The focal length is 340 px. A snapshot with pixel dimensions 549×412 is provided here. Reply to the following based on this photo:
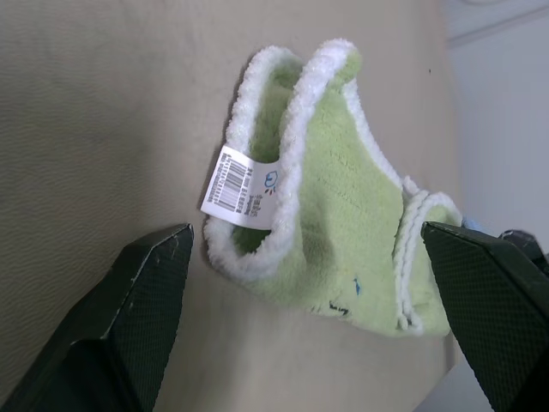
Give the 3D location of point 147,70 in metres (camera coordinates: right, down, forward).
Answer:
(-0.035, -0.037, 0.092)

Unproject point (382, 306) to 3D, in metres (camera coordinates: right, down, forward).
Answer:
(0.061, 0.056, 0.191)

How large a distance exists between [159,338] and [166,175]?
0.143 feet

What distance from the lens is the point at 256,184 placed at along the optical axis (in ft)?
0.375

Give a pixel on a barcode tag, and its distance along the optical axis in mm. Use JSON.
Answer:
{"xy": [240, 186], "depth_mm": 113}

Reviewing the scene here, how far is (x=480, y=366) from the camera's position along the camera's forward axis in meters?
0.074

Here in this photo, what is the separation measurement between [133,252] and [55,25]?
5.3 cm

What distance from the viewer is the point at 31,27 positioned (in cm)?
6.9

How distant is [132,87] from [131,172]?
22 mm

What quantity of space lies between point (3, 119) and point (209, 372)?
0.084 m

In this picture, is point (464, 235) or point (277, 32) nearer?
point (464, 235)

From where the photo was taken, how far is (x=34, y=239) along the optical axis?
0.069 metres

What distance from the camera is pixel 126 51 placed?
3.42 inches

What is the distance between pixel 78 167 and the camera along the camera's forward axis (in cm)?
7.7

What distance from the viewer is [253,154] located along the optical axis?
0.397 feet

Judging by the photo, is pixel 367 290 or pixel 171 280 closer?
pixel 171 280

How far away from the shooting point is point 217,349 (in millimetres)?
106

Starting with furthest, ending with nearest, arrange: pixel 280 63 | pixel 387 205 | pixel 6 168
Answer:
pixel 387 205, pixel 280 63, pixel 6 168
